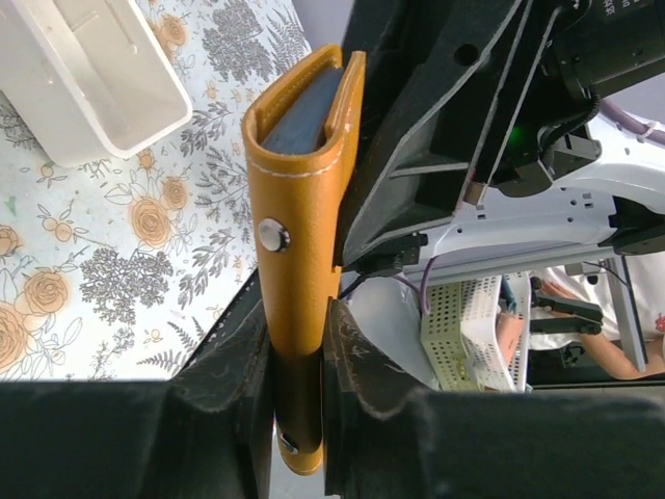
Input: Estimate, in the real 3D scene, the distance from point (183, 173) to point (453, 397). [centimetres]
Output: 40.7 centimetres.
Input: whether point (453, 397) is farther from the viewer than point (149, 45)
Write 1 for yes and 0 for no.
Output: 0
Input: Which has the larger depth value, point (508, 329) or point (542, 104)?
Output: Point (508, 329).
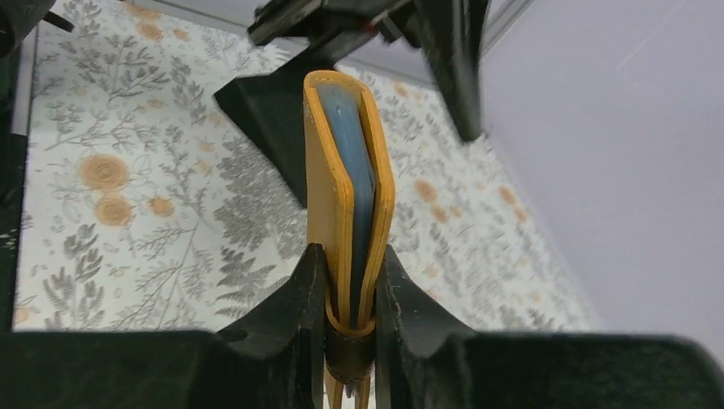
Input: Estimate, in the real 3D scene, the distance from point (89, 299) to point (485, 218). [centimetres]
Output: 53.3 centimetres.
Input: whether point (89, 299) is farther from the viewer than point (565, 142)
Write 1 for yes and 0 for no.
Output: 0
Input: Which has the larger depth value, point (434, 213) or point (157, 291)?
Output: Point (434, 213).
